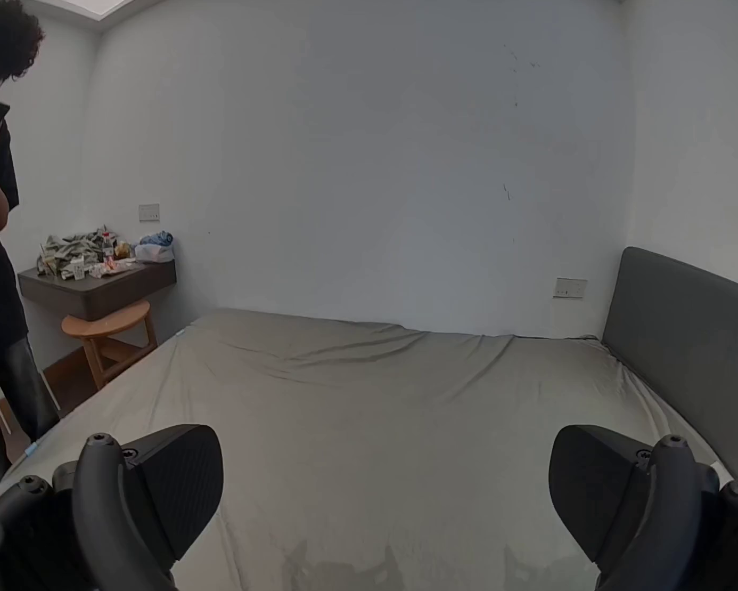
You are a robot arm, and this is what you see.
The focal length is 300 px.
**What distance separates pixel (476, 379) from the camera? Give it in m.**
1.007 metres

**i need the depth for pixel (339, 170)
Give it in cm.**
120.8 centimetres

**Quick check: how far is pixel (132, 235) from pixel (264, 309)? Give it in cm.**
98.0 centimetres

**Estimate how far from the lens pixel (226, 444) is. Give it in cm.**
66.4 centimetres

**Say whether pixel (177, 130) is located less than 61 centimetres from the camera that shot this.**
no

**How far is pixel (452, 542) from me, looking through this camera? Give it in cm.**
45.1 centimetres

